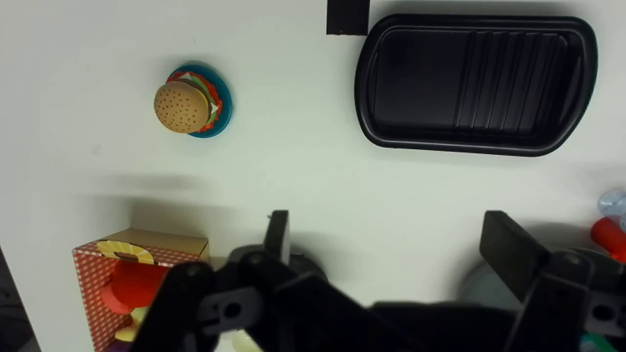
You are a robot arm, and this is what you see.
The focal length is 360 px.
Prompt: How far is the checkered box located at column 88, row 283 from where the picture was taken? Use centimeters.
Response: Roughly 54 cm.

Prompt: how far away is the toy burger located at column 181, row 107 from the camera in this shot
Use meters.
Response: The toy burger located at column 181, row 107 sits about 0.44 m away.

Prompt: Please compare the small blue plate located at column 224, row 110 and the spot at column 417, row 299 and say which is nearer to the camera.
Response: The nearer one is the small blue plate located at column 224, row 110.

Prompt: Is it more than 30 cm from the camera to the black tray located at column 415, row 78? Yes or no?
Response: Yes.

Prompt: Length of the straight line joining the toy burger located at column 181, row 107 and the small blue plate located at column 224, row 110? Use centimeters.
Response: Just about 6 cm.

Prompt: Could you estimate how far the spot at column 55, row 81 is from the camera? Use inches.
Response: Roughly 21 in.

